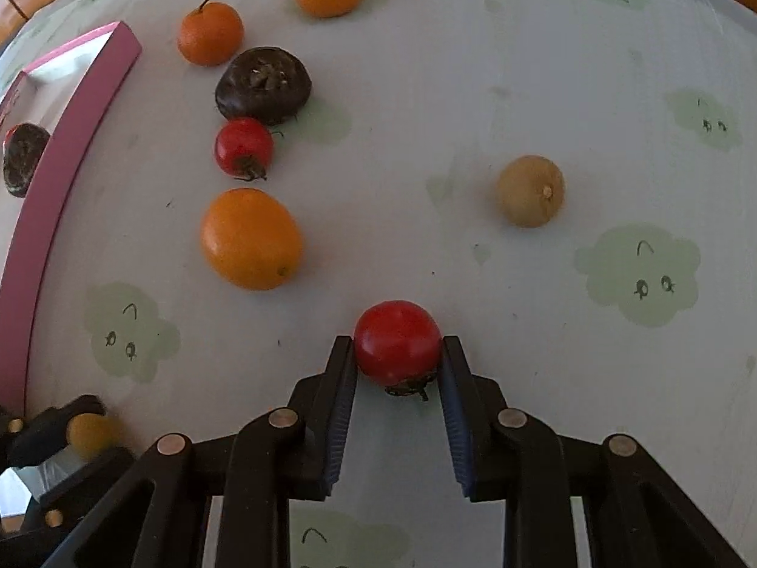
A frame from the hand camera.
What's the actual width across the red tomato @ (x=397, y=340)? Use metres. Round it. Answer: 0.03 metres.
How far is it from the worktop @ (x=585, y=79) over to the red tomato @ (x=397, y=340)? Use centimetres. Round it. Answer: 16 centimetres.
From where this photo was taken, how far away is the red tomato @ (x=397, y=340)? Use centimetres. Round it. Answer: 11 centimetres.
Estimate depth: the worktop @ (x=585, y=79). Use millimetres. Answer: 162 millimetres.
